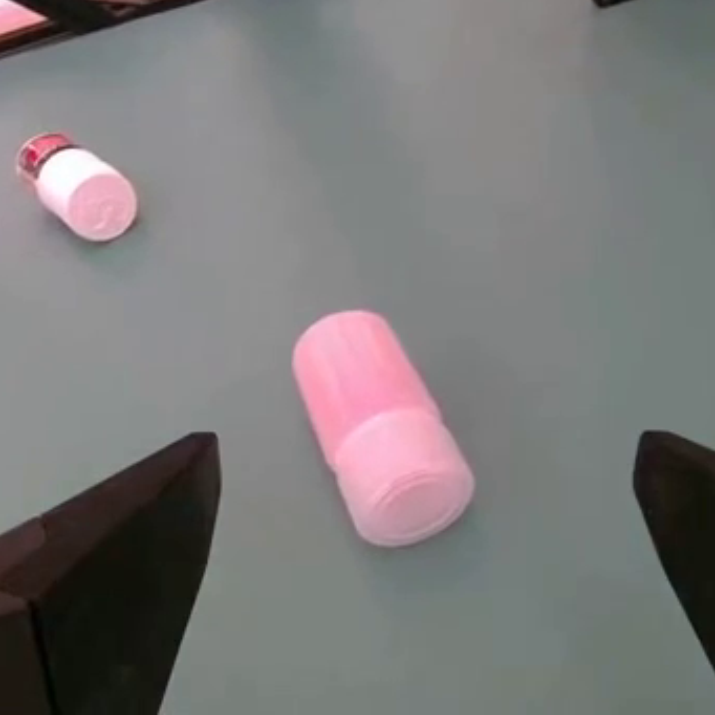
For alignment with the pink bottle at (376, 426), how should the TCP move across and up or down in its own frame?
left by 7 millimeters, down by 25 millimeters

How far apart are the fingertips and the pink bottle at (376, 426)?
62 millimeters

